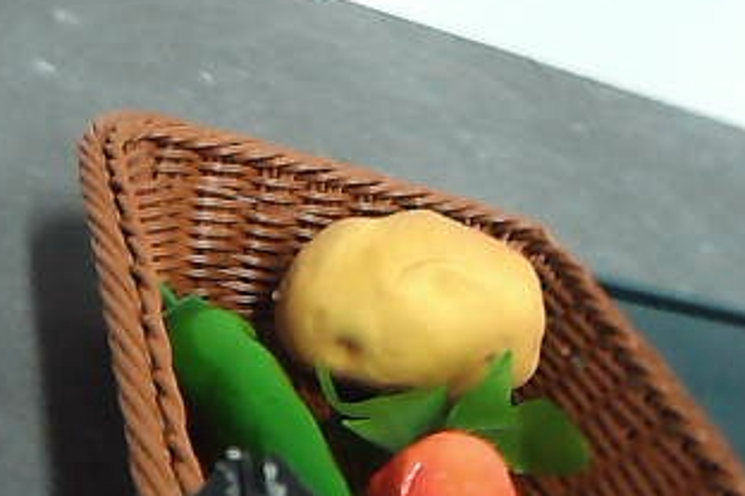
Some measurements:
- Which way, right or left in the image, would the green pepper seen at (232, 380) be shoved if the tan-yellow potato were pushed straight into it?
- left
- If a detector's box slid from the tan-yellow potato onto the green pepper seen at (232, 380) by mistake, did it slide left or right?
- left
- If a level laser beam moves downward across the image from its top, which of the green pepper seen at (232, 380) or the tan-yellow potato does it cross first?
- the tan-yellow potato
